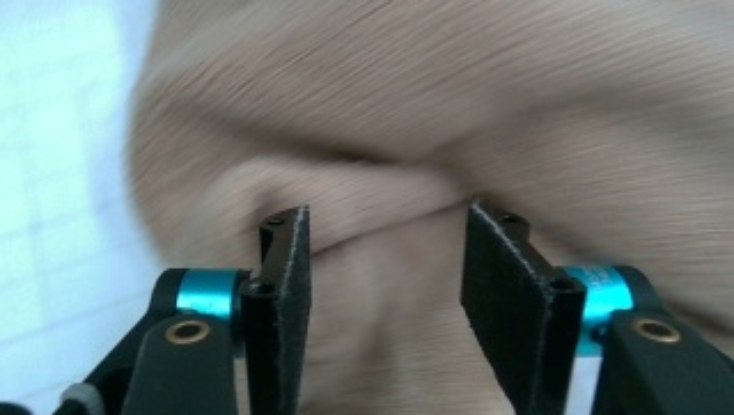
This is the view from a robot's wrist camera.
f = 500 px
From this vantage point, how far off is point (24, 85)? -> 0.202m
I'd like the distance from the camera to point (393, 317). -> 0.152m
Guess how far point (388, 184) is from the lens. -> 0.152m
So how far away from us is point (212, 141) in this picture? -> 0.131m
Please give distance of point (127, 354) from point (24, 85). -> 0.187m
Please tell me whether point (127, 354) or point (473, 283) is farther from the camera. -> point (473, 283)
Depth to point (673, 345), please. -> 0.068m
